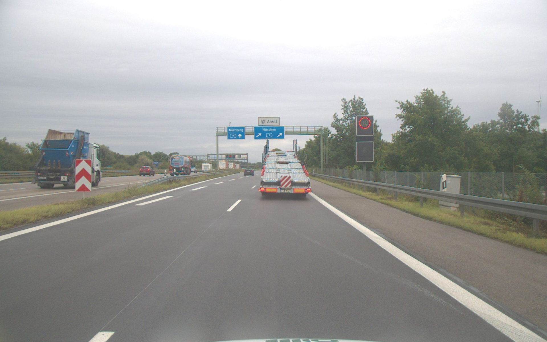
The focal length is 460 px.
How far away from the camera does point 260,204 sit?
19405 mm

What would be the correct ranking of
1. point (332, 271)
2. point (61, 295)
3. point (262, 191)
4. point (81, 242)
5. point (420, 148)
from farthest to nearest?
point (420, 148)
point (262, 191)
point (81, 242)
point (332, 271)
point (61, 295)

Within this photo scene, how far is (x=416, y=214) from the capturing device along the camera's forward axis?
16.7 meters

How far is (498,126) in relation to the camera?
203 feet

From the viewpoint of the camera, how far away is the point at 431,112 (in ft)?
152

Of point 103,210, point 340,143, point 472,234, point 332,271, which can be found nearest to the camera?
point 332,271

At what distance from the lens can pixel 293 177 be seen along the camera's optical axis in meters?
21.4

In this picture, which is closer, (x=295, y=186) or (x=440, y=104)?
(x=295, y=186)

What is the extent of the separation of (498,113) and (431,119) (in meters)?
19.0

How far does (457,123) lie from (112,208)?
3940 cm

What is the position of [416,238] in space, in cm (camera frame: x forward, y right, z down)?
(1056, 319, 153)

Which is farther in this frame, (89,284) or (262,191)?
(262,191)

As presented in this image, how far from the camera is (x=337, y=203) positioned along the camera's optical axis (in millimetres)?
20796

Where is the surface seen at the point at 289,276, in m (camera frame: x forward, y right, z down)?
(6.58, 0.16, 1.48)

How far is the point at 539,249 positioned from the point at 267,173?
55.7ft

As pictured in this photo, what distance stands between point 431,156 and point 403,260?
135 ft

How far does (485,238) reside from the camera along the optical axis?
10.7 m

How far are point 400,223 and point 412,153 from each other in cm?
3522

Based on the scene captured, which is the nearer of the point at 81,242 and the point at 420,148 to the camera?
the point at 81,242

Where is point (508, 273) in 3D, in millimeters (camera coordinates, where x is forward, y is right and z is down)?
(7079, 3539, 1538)

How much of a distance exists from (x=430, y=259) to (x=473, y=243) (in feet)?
7.94

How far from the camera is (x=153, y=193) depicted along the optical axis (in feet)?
87.5

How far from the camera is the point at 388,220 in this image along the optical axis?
14250 mm
